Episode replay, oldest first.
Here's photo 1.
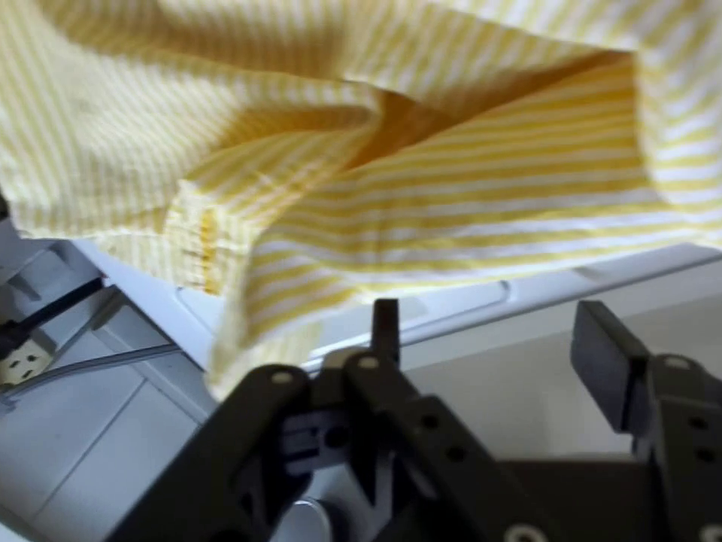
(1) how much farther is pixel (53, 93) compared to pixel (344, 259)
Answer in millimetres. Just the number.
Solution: 88
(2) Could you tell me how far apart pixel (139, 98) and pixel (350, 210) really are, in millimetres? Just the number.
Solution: 133
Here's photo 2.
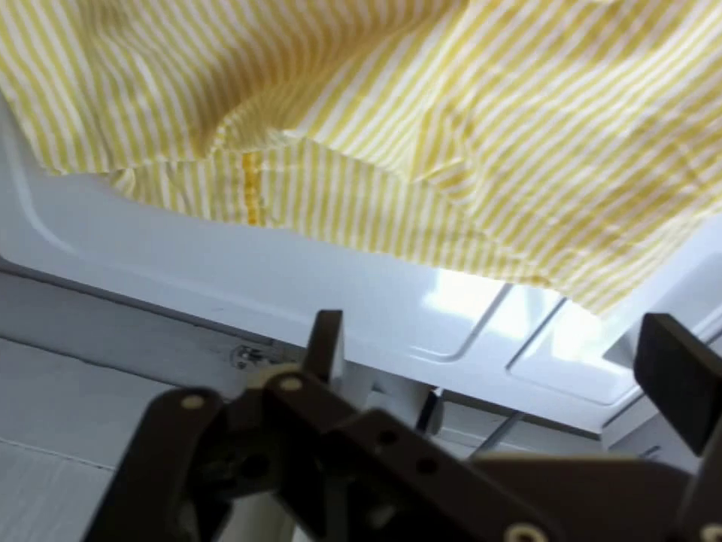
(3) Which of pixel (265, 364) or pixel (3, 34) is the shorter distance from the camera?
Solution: pixel (3, 34)
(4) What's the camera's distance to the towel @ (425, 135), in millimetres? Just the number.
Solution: 264
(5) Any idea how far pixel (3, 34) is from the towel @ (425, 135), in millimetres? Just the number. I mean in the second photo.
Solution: 216
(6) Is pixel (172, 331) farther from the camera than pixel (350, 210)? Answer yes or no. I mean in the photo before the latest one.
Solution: yes
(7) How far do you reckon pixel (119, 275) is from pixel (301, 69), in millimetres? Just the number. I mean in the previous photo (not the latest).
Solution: 241
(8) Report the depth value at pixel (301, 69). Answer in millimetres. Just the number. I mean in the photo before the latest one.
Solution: 241
